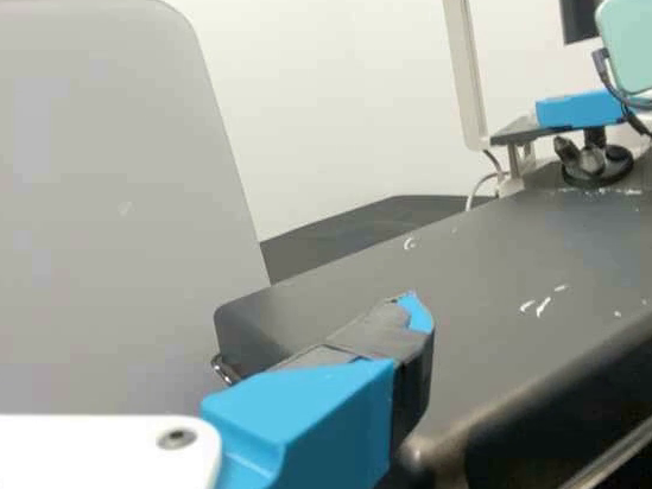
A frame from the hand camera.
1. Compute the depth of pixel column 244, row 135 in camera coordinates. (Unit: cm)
around 164 centimeters
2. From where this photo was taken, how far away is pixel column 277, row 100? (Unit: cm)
around 169 centimeters
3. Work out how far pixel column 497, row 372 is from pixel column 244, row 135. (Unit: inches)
around 59 inches
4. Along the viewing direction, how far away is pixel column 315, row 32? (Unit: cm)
around 174 centimeters
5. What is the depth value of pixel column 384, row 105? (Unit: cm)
around 180 centimeters
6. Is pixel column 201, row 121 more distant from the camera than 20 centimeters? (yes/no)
yes
